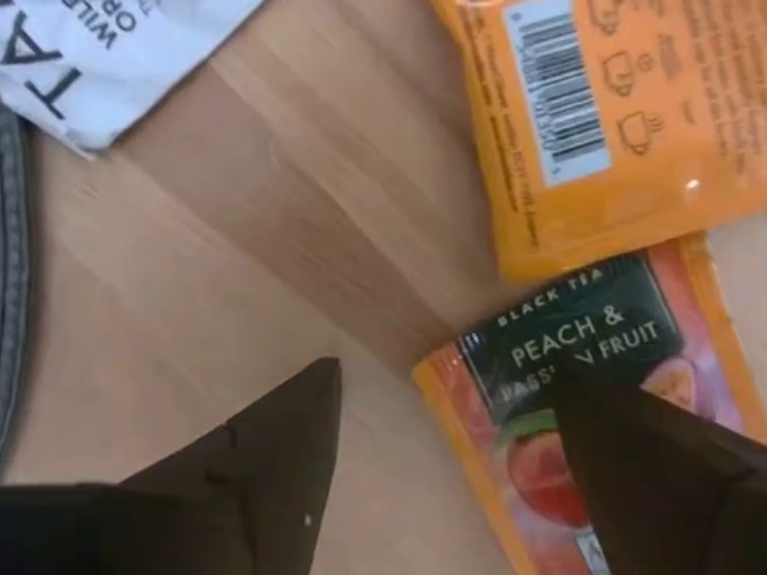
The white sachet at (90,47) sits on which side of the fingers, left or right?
Left.
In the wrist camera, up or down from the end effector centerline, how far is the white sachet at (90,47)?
Up: 64 millimeters.
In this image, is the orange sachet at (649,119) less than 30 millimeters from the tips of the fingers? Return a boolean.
False
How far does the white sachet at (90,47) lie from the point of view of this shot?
86 millimeters.
